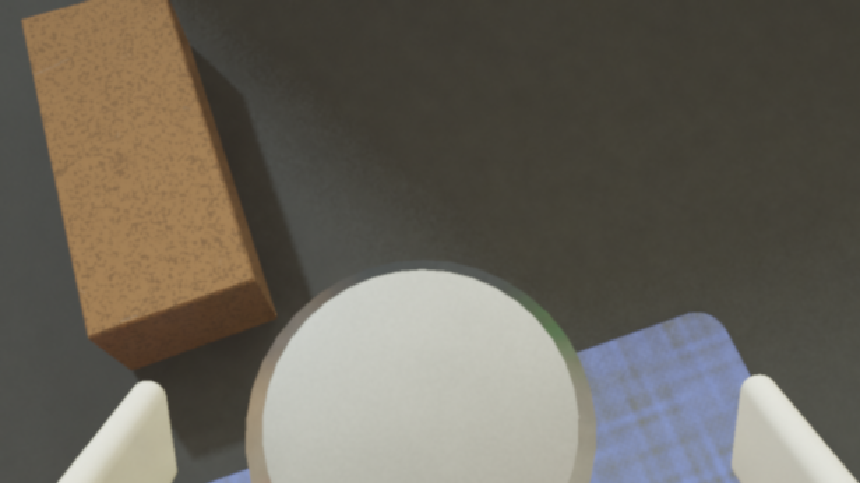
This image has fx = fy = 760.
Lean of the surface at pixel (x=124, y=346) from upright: 0°
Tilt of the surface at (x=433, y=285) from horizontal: 0°
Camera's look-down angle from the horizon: 65°
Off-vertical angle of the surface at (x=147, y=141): 90°
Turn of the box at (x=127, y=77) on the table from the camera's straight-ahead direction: 20°
